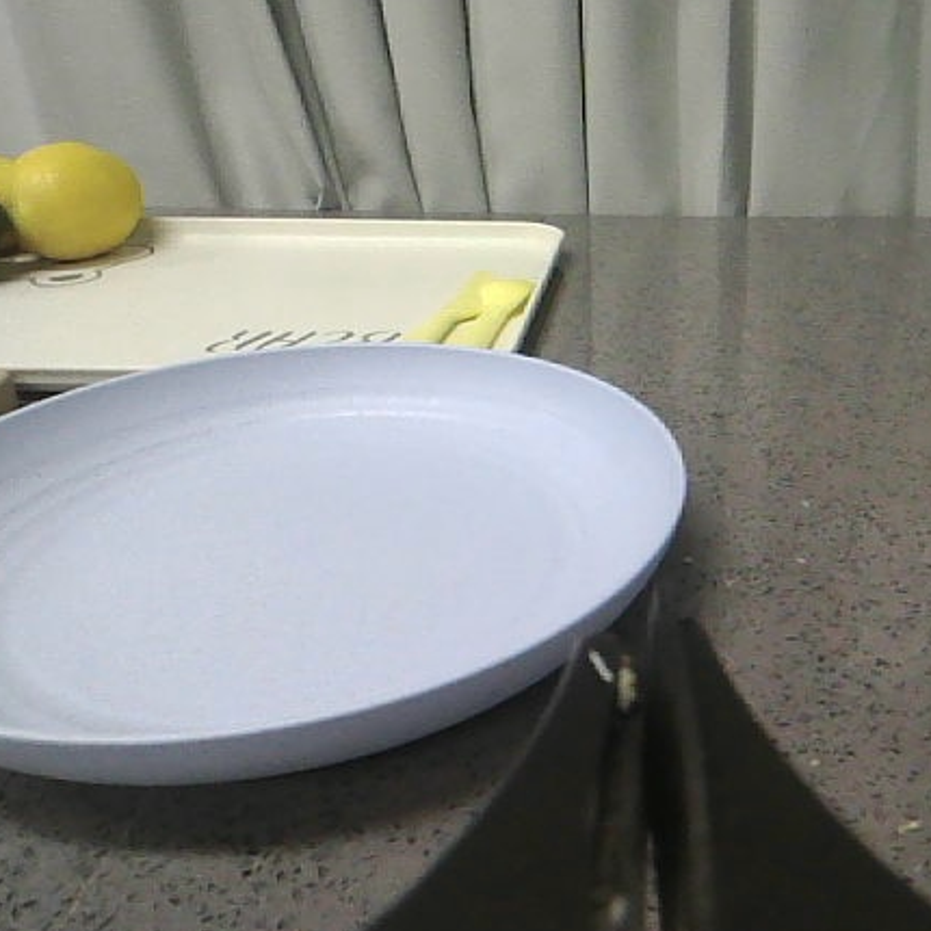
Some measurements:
1. Is the wide lavender-blue plate @ (x=265, y=542) positioned less than 100 millimeters from the arm's fingertips? Answer yes or no.
No
